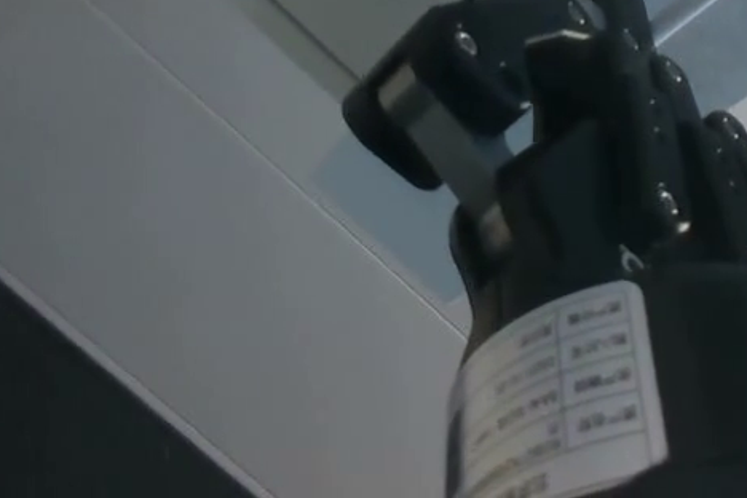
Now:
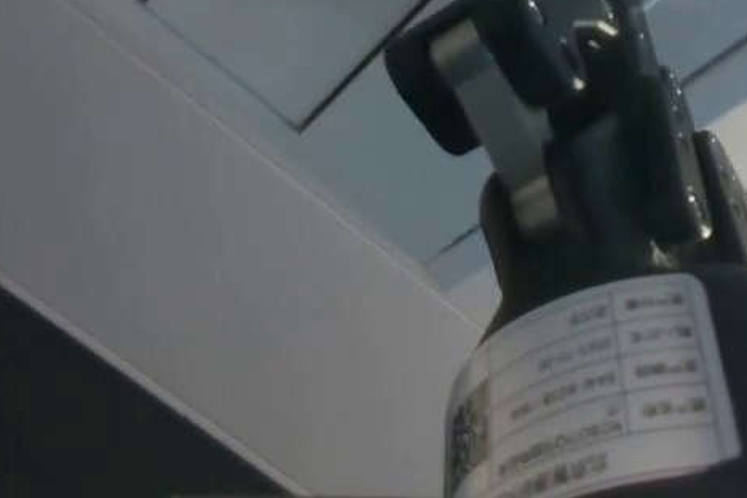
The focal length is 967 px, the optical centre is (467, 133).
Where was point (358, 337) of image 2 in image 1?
[389, 384]
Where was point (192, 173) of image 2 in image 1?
[236, 209]
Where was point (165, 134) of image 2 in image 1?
[213, 169]
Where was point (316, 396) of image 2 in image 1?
[344, 443]
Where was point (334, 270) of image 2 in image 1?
[369, 313]
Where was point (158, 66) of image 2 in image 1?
[212, 102]
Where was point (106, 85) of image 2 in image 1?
[160, 119]
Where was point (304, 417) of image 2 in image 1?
[330, 464]
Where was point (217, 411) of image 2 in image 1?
[244, 453]
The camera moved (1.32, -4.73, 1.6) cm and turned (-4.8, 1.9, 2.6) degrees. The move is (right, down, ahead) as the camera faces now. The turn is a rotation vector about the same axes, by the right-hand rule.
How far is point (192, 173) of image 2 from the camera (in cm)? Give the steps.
Same point in image 1: (236, 209)
Lens distortion: small
With the camera's turn undone = (236, 209) rotated by (4.8, -1.9, -2.6) degrees = (205, 139)
Disparity in y = 139 − 173 = -34 px
Pixels from centre = 139 − 133 = 6 px
Depth = (focal length × move down − pixels from centre × move ahead) / disparity = (967 × (-4.73) − 6 × 1.6) / (-34) = (-4573.91 − 9.6) / (-34) = -4583.51 / (-34) = 134.8 cm
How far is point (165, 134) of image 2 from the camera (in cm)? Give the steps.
Same point in image 1: (213, 169)
Lens distortion: small
With the camera's turn undone = (213, 169) rotated by (4.8, -1.9, -2.6) degrees = (179, 100)
Disparity in y = 100 − 134 = -34 px
Pixels from centre = 100 − 133 = -33 px
Depth = (focal length × move down − pixels from centre × move ahead) / disparity = (967 × (-4.73) − (-33) × 1.6) / (-34) = (-4573.91 − (-52.8)) / (-34) = -4521.11 / (-34) = 133.0 cm
